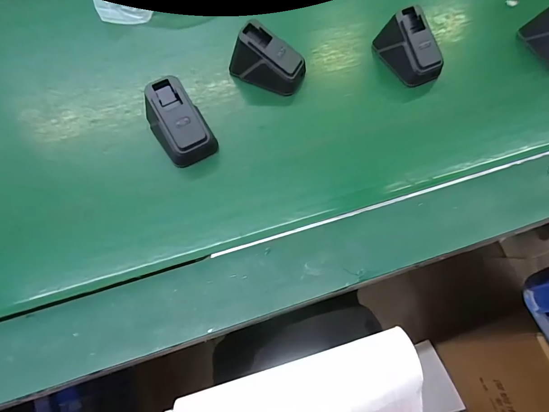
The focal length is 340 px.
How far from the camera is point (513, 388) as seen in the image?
0.643 m

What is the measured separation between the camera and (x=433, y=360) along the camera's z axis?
0.866 metres

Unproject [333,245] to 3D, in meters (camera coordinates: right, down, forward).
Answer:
(0.046, 0.031, 0.262)

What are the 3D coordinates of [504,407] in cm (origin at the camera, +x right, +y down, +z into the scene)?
(46.6, 40.7, 68.0)

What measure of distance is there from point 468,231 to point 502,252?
3.057 feet

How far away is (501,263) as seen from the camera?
3.345 ft

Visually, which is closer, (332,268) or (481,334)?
(332,268)

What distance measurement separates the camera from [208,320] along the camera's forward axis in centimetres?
23.8

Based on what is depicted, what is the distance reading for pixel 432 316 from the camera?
953mm

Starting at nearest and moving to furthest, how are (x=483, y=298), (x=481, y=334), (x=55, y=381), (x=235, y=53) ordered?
1. (x=55, y=381)
2. (x=235, y=53)
3. (x=481, y=334)
4. (x=483, y=298)

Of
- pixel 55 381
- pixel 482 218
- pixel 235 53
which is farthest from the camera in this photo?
pixel 235 53

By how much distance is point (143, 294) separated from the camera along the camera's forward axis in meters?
0.243

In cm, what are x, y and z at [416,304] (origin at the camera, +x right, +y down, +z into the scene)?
(41.5, 28.7, 98.2)

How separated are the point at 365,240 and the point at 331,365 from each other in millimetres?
95

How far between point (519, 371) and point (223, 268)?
2.155ft

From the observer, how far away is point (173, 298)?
24.3 centimetres

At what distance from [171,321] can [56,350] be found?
7.6cm

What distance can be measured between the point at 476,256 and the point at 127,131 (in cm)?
103.9

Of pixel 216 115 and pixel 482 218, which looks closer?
pixel 482 218

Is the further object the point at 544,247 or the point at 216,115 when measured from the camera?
the point at 544,247

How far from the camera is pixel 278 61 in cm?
30.6

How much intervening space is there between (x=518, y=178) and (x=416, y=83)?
0.415 feet

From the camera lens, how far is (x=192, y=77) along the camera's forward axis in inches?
13.10
